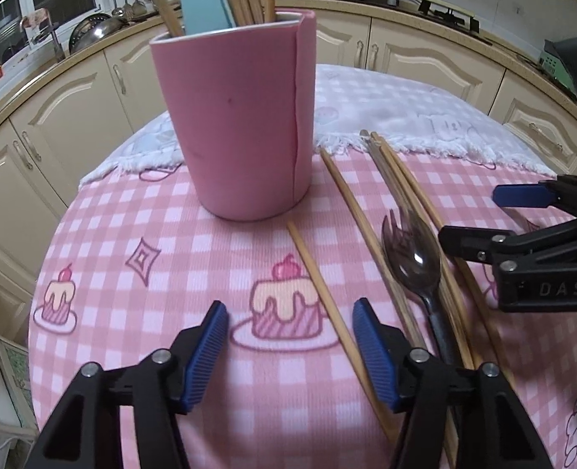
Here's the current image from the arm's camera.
Between point (x=246, y=414) and point (x=447, y=301), which is further from where the shot was taken? Tell me briefly. -> The farther one is point (x=447, y=301).
depth of point (x=87, y=262)
No need to be exact. Tell me briefly. -> 0.14 metres, roughly.
Which one is deeper in the image, point (x=240, y=332) or point (x=362, y=51)? Tell me briefly. -> My answer is point (x=362, y=51).
Find the distance between point (x=409, y=326) and the camera. No need to be exact. Tell me briefly. -> Maybe 0.11 metres.
Between point (x=362, y=51) and point (x=87, y=262), what's the distance? No need to be exact. Tell me briefly. -> Around 0.84 metres.
